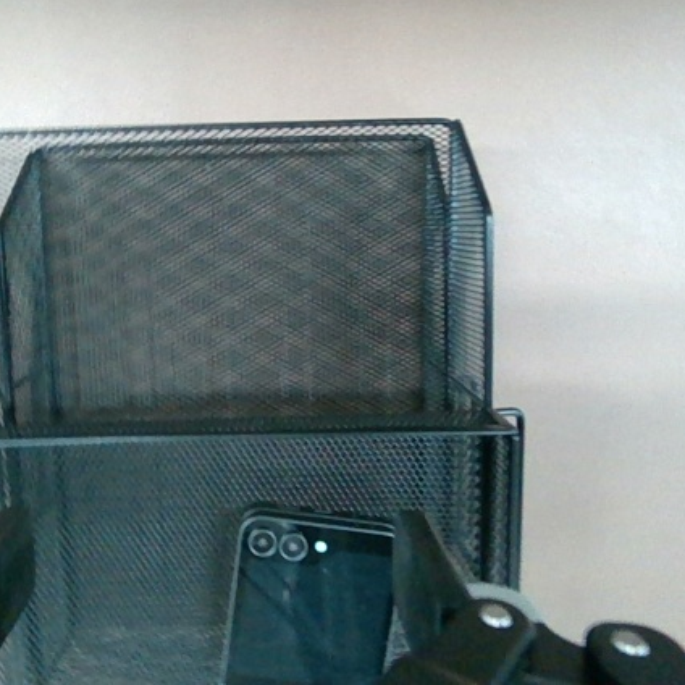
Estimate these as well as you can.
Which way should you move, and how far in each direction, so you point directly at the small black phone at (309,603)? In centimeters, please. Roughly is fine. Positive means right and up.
[3, -8]

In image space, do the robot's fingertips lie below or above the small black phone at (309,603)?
above

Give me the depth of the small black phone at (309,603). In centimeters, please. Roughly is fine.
27

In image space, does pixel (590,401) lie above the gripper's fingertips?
yes

